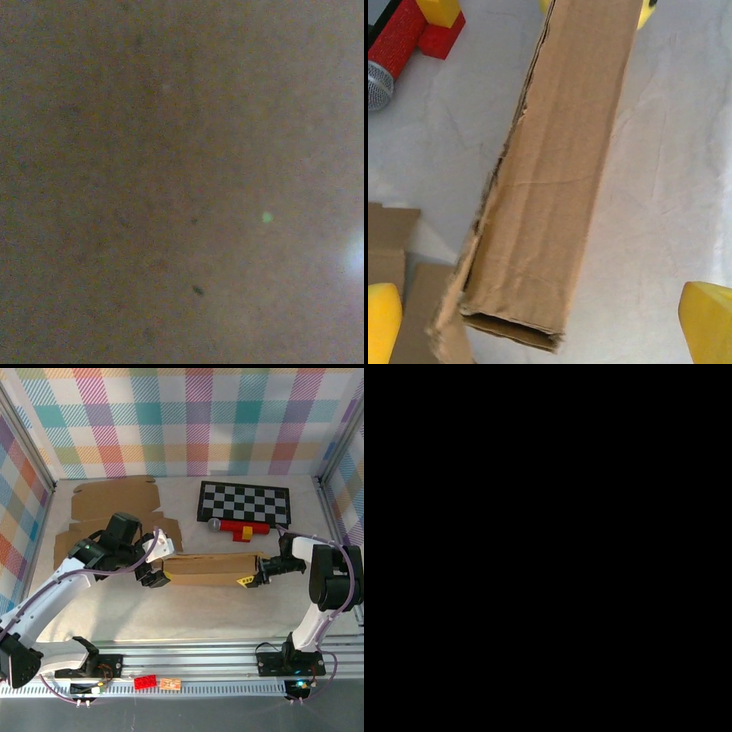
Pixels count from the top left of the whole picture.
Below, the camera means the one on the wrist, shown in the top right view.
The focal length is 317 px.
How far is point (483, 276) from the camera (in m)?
0.14
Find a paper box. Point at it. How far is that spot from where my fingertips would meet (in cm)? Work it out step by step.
Where the fingertips would meet: pixel (539, 301), depth ≈ 9.3 cm
Paper box: pixel (557, 173), depth ≈ 15.7 cm
Forward = object depth - fingertip depth = 15.7 - 9.3 = 6.4 cm
Right of the fingertips ≈ 0.9 cm
Down from the fingertips ≈ -3.9 cm
Distance = sqrt(forward^2 + right^2 + down^2) = sqrt(6.4^2 + 0.9^2 + (-3.9)^2) = 7.5 cm
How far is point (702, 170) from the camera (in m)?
0.31
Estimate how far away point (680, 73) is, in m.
0.35
